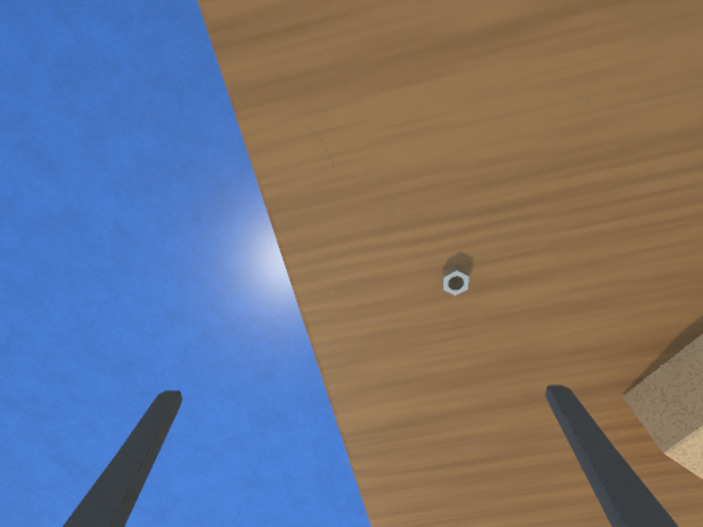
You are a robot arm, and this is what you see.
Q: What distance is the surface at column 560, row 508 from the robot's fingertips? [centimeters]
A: 20.0 centimeters
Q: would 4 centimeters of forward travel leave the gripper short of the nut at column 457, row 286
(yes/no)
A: yes
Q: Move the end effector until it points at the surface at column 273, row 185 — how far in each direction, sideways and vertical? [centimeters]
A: left by 3.1 centimeters, then up by 2.6 centimeters
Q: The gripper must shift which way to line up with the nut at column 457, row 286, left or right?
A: right
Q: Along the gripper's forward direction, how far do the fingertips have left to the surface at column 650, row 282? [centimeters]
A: 8.1 centimeters
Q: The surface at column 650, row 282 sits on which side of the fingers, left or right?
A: right
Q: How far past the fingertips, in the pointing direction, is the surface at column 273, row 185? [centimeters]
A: 8.0 centimeters
